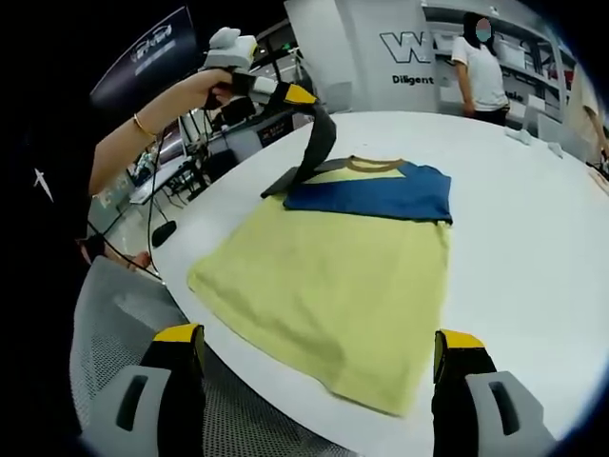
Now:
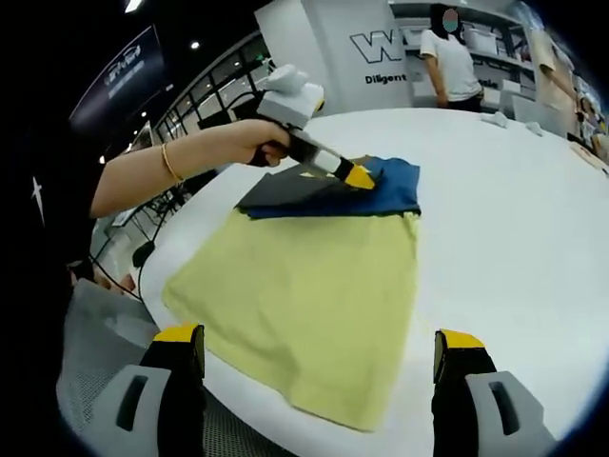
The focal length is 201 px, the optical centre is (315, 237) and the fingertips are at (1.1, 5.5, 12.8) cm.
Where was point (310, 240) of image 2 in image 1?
[346, 237]
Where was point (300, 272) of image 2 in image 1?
[338, 267]
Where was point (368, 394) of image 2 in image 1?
[403, 384]
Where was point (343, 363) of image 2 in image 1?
[382, 354]
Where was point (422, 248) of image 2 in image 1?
[453, 256]
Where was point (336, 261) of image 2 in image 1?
[373, 260]
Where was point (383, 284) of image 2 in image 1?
[418, 286]
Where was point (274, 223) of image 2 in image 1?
[307, 216]
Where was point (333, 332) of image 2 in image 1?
[373, 326]
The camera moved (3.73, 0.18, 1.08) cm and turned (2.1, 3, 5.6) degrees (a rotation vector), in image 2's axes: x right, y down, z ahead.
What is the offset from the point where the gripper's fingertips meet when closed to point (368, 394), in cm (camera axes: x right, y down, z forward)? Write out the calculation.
In image 1: (403, 384)
Lens distortion: too large to triangulate
Estimated depth ≈ 11.4 cm
Right of the camera ≈ 4.0 cm
Down from the camera ≈ 11.9 cm
Offset = (right, down, depth) - fingertips = (4.0, 11.9, 11.4) - (1.1, 5.5, 12.8) = (2.9, 6.4, -1.4) cm
Between the fingers? no
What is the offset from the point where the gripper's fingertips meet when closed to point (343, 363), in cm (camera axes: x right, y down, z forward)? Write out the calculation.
In image 1: (382, 354)
Lens distortion: too large to triangulate
Estimated depth ≈ 13.9 cm
Right of the camera ≈ 2.2 cm
Down from the camera ≈ 10.1 cm
Offset = (right, down, depth) - fingertips = (2.2, 10.1, 13.9) - (1.1, 5.5, 12.8) = (1.1, 4.6, 1.1) cm
Between the fingers? no
